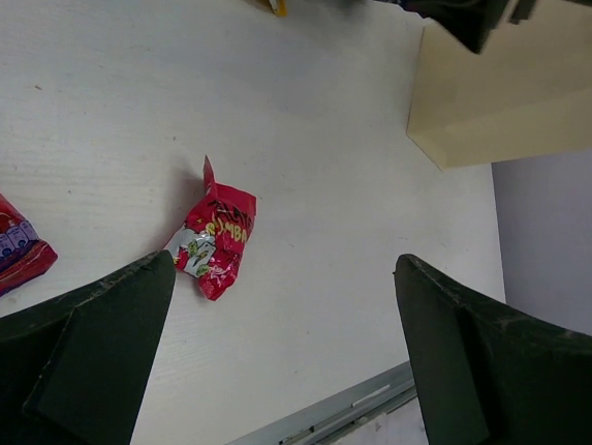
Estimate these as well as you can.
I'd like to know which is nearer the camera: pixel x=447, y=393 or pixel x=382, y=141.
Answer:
pixel x=447, y=393
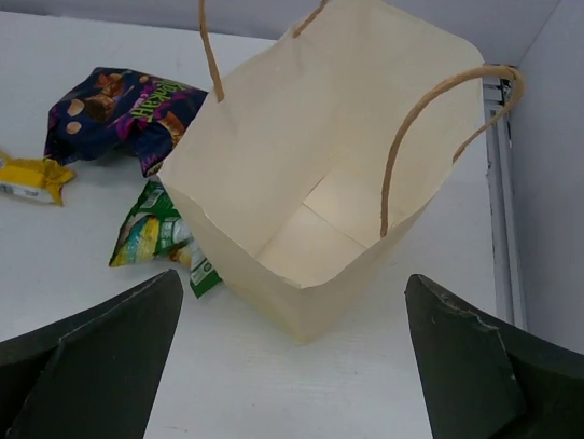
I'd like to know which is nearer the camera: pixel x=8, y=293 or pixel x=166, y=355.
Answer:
pixel x=166, y=355
